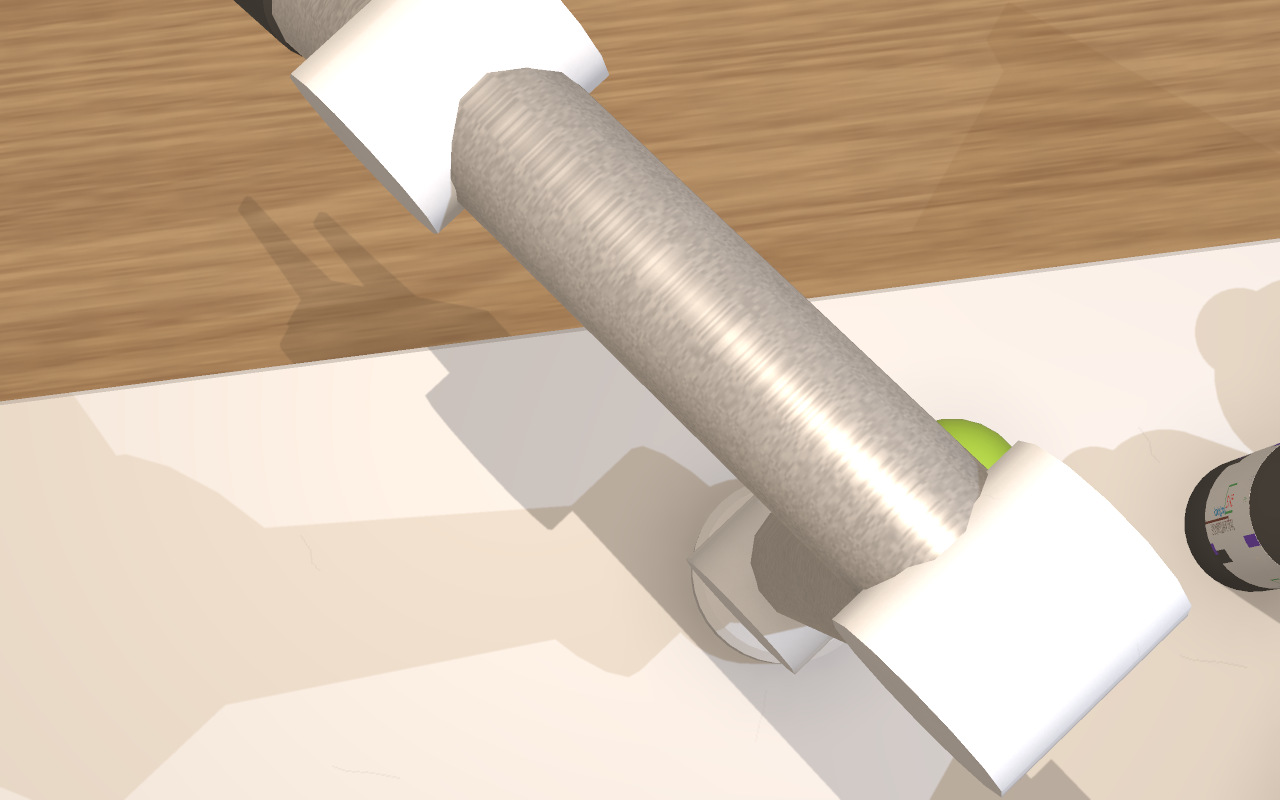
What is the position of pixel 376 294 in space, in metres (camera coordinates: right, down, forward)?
(-0.202, -0.081, 1.861)

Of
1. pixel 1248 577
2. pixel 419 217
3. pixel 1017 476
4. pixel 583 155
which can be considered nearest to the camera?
pixel 1017 476

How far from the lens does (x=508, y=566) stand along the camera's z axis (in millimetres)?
1084

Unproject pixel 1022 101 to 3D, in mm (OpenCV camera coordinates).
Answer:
(297, -232, 1880)

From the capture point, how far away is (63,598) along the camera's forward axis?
1082mm

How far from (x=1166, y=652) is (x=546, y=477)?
287 millimetres

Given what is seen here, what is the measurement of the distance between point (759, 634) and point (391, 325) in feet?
3.164

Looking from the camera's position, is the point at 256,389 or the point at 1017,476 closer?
the point at 1017,476

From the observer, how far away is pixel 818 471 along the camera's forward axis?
0.617 metres

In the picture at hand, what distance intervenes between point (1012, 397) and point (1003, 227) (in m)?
0.795

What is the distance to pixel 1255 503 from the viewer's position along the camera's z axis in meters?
0.963

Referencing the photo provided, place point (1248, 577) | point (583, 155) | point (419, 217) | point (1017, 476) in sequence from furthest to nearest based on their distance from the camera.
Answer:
point (1248, 577), point (419, 217), point (583, 155), point (1017, 476)

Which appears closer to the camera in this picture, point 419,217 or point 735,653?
point 419,217

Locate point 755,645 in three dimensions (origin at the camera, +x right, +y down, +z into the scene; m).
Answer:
(0.050, 0.106, 1.045)

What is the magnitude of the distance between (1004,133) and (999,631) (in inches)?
52.36

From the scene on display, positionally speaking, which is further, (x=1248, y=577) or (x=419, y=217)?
(x=1248, y=577)

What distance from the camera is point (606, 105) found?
187.9 centimetres

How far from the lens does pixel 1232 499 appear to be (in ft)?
3.285

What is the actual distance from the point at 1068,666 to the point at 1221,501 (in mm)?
452

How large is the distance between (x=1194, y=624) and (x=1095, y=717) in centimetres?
6.1

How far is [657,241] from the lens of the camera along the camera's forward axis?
64.0cm

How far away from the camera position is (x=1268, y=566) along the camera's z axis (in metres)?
0.985

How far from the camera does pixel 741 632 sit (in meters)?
1.046
